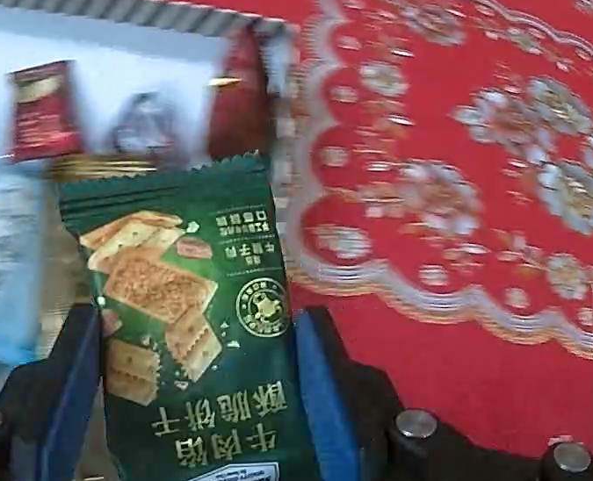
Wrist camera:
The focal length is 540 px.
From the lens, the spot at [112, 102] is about 0.248 m away.
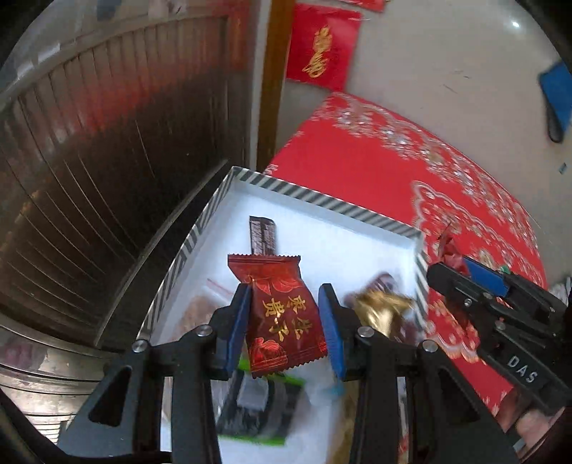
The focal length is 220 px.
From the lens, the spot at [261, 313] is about 0.115 m away.
